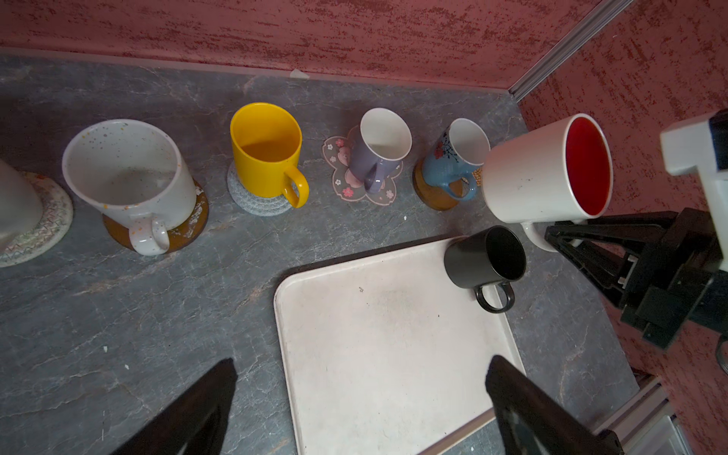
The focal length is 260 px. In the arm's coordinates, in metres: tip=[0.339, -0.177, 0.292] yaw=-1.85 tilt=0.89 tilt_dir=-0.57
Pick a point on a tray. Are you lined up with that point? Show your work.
Tray: pixel (355, 354)
Spot straight below the gripper: (290, 343)
Offset right in the picture ≈ 0.091 m
Offset up in the picture ≈ -0.015 m
Picture right, in the arm's axes = (cos(yaw), sin(yaw)) = (cos(-1.85), sin(-1.85)) = (-0.276, -0.961)
Picture up, in the arm's axes = (-sin(yaw), cos(yaw)) = (0.961, -0.276)
Move = offset right * picture right + offset up * picture up = 0.091 * (-0.276, -0.961) + (-0.015) * (0.961, -0.276) = (-0.040, -0.083) m
New position = tip + move = (0.339, -0.177) + (-0.040, -0.083) = (0.299, -0.260) m
Length of the move = sqrt((-0.040)^2 + (-0.083)^2) = 0.092 m
Lined up (within 0.02 m)? 0.092 >= 0.02, so no
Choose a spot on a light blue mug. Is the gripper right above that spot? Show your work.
Light blue mug: pixel (453, 165)
Spot straight below the gripper: (290, 343)
Offset right in the picture ≈ 0.223 m
Offset up in the picture ≈ 0.247 m
Picture right, in the arm's axes = (cos(yaw), sin(yaw)) = (cos(-1.85), sin(-1.85)) = (-0.276, -0.961)
Picture up, in the arm's axes = (-sin(yaw), cos(yaw)) = (0.961, -0.276)
Move = offset right * picture right + offset up * picture up = 0.223 * (-0.276, -0.961) + 0.247 * (0.961, -0.276) = (0.176, -0.282) m
New position = tip + move = (0.339, -0.177) + (0.176, -0.282) = (0.515, -0.459) m
Length of the move = sqrt(0.176^2 + (-0.282)^2) = 0.332 m
Lined up (within 0.02 m)? 0.332 >= 0.02, so no
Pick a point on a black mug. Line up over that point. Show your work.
Black mug: pixel (478, 258)
Spot straight below the gripper: (290, 343)
Offset right in the picture ≈ 0.260 m
Offset up in the picture ≈ 0.110 m
Picture right, in the arm's axes = (cos(yaw), sin(yaw)) = (cos(-1.85), sin(-1.85)) = (-0.276, -0.961)
Picture up, in the arm's axes = (-sin(yaw), cos(yaw)) = (0.961, -0.276)
Move = offset right * picture right + offset up * picture up = 0.260 * (-0.276, -0.961) + 0.110 * (0.961, -0.276) = (0.034, -0.280) m
New position = tip + move = (0.339, -0.177) + (0.034, -0.280) = (0.373, -0.457) m
Length of the move = sqrt(0.034^2 + (-0.280)^2) = 0.282 m
Lined up to begin with (within 0.02 m)? 0.282 >= 0.02, so no
